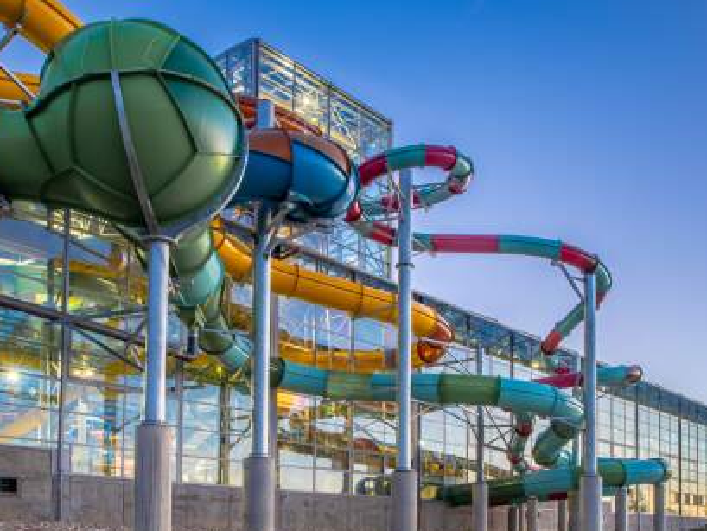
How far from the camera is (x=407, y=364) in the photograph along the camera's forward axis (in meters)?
32.4

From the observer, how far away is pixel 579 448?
50832mm

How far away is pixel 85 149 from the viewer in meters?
17.3

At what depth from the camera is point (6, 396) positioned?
2764cm

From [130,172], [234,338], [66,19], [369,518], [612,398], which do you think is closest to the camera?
[130,172]

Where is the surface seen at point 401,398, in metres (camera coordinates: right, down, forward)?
(1.56, 4.29, 32.26)

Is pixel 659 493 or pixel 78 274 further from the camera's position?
pixel 659 493

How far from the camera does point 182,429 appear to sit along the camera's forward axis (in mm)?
33543

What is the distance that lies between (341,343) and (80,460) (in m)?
14.8

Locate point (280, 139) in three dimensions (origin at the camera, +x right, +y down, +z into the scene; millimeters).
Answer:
(-1648, -2869, 22789)

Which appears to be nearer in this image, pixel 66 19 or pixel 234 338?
pixel 66 19

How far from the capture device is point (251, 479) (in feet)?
82.7

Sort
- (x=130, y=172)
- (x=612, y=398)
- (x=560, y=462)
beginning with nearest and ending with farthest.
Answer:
(x=130, y=172), (x=560, y=462), (x=612, y=398)

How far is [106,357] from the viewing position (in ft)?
101

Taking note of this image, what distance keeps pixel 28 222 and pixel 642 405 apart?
56.2 meters

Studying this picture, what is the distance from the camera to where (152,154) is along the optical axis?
17.4 metres

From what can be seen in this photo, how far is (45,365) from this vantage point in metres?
28.8

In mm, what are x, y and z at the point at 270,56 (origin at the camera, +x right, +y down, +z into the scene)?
(-3863, -9752, 46743)

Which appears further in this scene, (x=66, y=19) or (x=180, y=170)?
(x=66, y=19)

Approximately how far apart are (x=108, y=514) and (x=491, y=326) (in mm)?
29438

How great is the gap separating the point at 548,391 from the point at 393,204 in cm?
880

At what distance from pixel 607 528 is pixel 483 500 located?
2348 cm

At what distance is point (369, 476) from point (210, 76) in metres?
27.5
